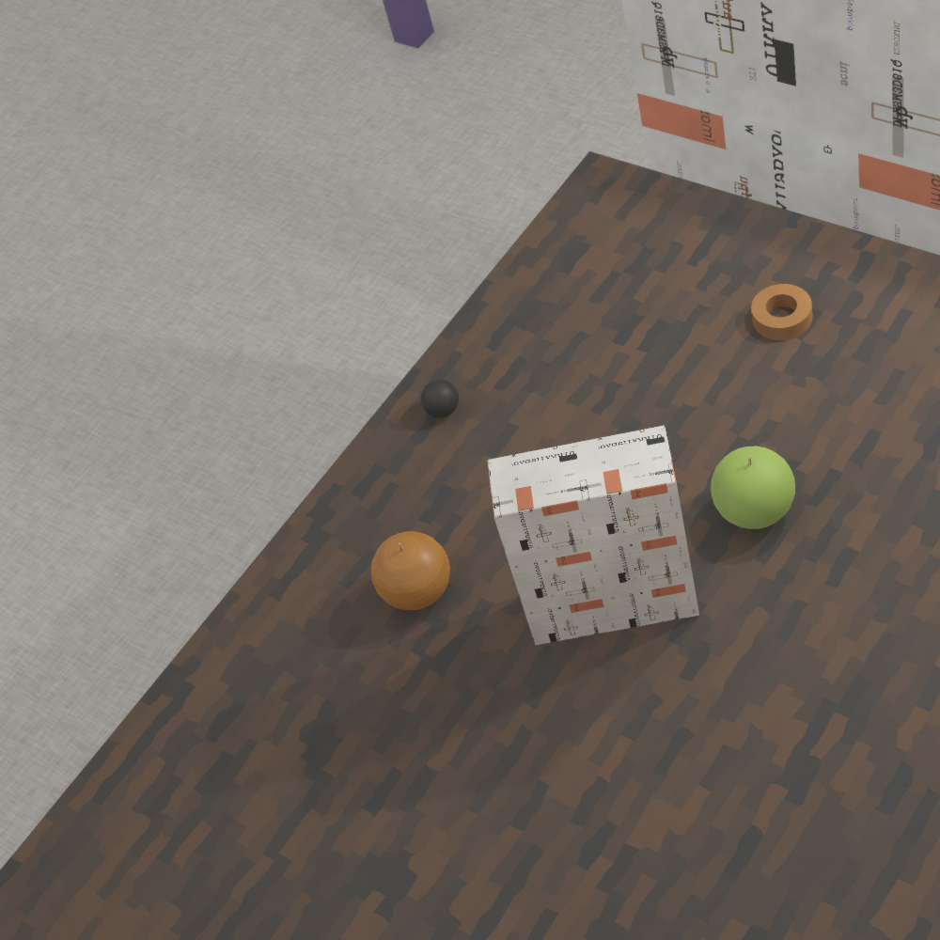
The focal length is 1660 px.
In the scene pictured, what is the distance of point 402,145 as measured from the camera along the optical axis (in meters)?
3.075

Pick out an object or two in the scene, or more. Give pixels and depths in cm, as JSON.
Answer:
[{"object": "ball", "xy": [439, 399], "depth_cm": 171.1}, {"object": "box", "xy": [594, 535], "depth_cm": 142.0}]

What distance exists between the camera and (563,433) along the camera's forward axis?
66.73 inches

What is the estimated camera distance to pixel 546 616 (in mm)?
1510

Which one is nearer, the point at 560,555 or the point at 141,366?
the point at 560,555

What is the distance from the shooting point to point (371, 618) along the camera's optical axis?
1.603 metres

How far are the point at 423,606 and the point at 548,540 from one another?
0.655ft

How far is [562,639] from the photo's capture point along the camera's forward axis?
5.060ft

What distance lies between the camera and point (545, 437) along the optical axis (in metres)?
1.697

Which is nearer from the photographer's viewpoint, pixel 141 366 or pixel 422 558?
pixel 422 558

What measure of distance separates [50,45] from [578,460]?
2.476 m

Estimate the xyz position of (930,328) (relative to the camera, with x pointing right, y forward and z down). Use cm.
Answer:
(46.6, 168.2, -14.3)

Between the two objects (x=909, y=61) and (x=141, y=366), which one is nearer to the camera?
(x=909, y=61)

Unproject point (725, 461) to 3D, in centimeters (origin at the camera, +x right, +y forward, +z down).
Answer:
(23.8, 155.2, -0.8)

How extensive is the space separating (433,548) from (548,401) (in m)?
0.244

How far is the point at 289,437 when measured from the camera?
2.688m

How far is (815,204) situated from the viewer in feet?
6.502

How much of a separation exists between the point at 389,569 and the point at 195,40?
215.0 centimetres
